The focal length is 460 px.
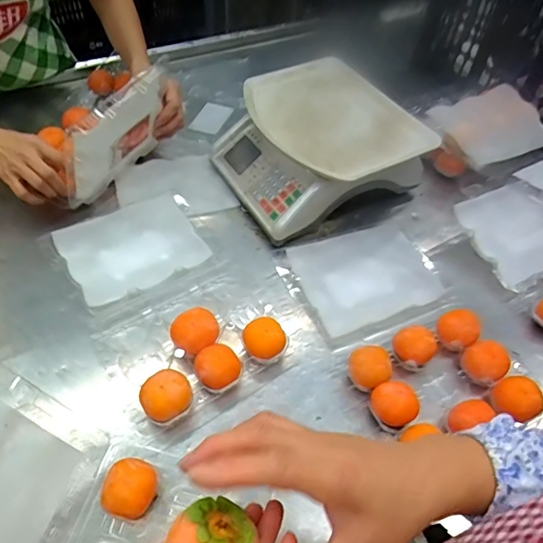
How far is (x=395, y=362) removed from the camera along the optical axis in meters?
0.581

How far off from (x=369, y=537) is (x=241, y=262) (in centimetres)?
45.9

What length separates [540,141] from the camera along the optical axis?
814mm

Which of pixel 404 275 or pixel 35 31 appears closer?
pixel 404 275

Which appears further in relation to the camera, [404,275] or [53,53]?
[53,53]

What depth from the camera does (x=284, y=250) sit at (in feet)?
2.248

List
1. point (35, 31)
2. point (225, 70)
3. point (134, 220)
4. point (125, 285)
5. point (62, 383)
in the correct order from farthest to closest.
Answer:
point (225, 70), point (35, 31), point (134, 220), point (125, 285), point (62, 383)

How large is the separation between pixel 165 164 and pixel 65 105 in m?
0.246

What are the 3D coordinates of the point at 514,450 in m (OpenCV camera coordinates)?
(0.157, 0.116, 0.300)

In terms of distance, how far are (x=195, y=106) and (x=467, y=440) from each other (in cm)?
84.8

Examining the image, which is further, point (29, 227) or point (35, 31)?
point (35, 31)

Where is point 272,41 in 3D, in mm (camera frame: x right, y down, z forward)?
(3, -575, 1160)

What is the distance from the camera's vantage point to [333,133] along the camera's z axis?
2.349ft

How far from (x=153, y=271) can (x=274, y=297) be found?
0.588 feet

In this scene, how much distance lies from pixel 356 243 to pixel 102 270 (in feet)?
1.220

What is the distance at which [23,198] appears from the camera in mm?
686

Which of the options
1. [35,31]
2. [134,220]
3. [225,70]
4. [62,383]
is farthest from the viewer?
[225,70]

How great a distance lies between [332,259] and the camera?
67.2cm

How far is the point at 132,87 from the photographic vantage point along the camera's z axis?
0.656 m

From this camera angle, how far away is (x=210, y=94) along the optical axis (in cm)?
97.5

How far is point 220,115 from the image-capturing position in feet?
3.094

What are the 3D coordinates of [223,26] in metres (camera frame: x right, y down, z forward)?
(-0.258, -1.304, 2.470)

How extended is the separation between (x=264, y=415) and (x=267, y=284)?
36.5cm
